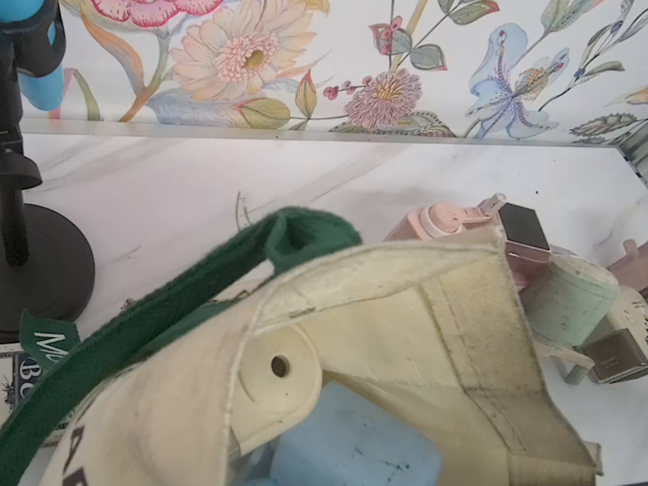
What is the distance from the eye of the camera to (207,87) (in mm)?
472

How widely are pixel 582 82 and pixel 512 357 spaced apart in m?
0.58

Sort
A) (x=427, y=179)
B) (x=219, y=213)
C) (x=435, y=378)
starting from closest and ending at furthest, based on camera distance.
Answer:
(x=435, y=378) → (x=219, y=213) → (x=427, y=179)

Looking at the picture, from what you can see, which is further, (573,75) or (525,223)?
(573,75)

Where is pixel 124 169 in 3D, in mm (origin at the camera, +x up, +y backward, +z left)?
(64, -412, 182)

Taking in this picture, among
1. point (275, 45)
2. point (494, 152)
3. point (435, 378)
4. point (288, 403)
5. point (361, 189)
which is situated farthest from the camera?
point (494, 152)

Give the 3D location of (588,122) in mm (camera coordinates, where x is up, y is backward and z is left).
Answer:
(151, -777, -346)

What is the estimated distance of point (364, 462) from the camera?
0.20 m

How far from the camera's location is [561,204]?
66.6 cm

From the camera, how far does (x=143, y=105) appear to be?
456 millimetres

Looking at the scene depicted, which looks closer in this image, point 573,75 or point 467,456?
point 467,456

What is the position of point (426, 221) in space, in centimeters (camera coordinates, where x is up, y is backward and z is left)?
(1.5, -43.5, -7.9)

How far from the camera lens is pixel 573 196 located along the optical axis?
2.257 ft

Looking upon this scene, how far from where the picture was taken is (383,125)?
0.62 metres

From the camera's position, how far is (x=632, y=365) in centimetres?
49.5

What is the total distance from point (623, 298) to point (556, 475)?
35.7 centimetres

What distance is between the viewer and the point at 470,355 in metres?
0.21

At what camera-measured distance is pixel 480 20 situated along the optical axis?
21.65 inches

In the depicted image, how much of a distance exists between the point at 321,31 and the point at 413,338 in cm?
34.9

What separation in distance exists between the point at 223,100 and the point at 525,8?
1.037 feet

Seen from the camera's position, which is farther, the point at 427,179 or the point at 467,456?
the point at 427,179

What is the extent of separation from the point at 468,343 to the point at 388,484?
6.2cm

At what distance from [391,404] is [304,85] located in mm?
371
